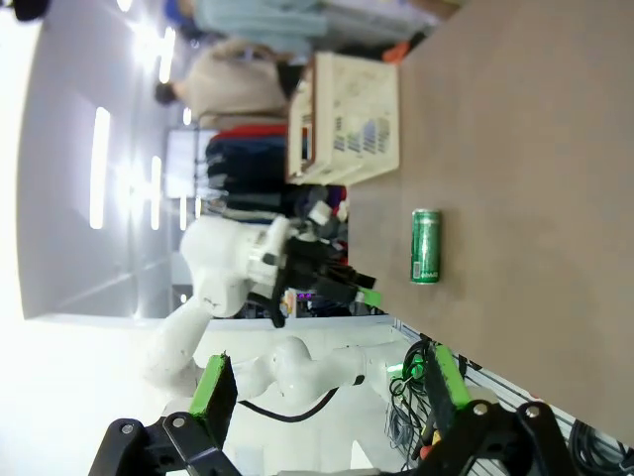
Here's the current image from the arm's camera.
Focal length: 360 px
Sanity check: how long is the can really, in cm?
12.7

How wide does the hand have to open to take the can, in cm?
5.1

Distance of the can from the lens, in cm?
60.5

What depth would a depth sensor at the camera report for the Shopping basket, in cm?
73.1

